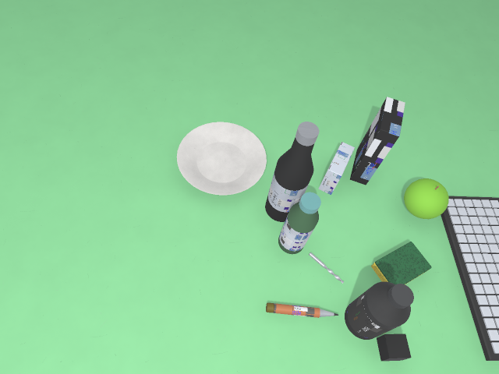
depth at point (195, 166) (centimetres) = 75
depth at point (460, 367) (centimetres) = 61
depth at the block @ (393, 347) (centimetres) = 58
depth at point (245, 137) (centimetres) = 79
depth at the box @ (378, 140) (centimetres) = 66
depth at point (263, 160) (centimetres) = 76
